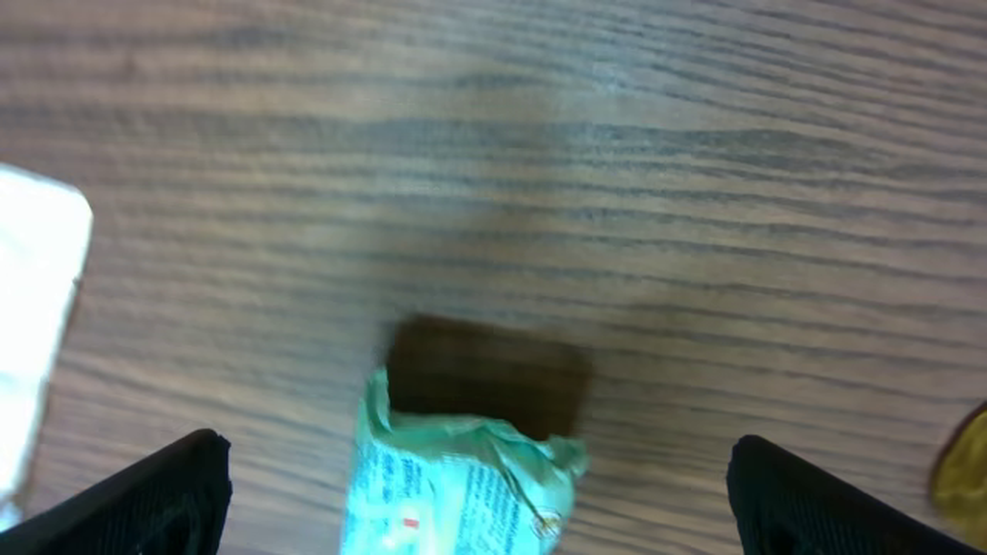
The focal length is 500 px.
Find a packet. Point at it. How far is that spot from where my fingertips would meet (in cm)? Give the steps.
Where the fingertips would meet: pixel (488, 458), depth ≈ 9.5 cm
Packet: pixel (460, 486), depth ≈ 14.0 cm
Forward = object depth − fingertip depth = 14.0 − 9.5 = 4.5 cm
Right of the fingertips ≈ -0.8 cm
Down from the fingertips ≈ 2.5 cm
Total distance = √(forward² + right² + down²) = √(4.5² + (-0.8)² + 2.5²) = 5.2 cm
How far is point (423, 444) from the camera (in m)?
0.143
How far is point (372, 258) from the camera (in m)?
0.164
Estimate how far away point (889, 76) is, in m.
0.143
